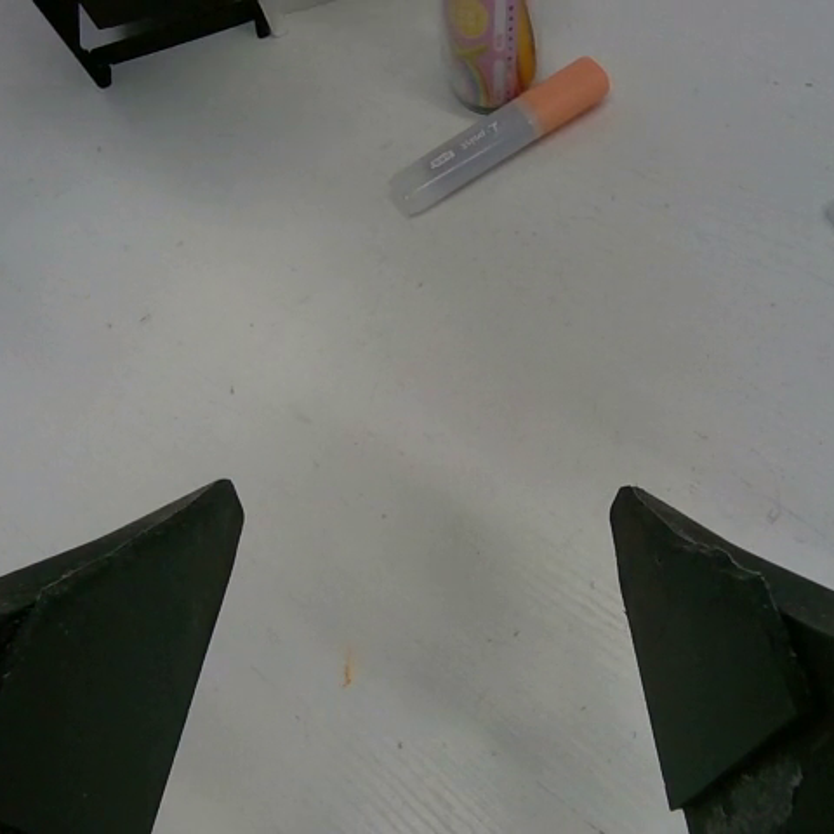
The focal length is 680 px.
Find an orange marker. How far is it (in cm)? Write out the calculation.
Location: (577, 87)
Edges: (395, 200), (604, 71)
Span in the image = √((604 - 395)² + (200 - 71)²) = 246 px
Actual span ≈ 11.8 cm
Distance from the camera = focal length · actual span / span in the image = 680 · 11.8 / 246 = 32.6 cm
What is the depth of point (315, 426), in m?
0.30
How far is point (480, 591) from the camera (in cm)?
26.3
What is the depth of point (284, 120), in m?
0.37
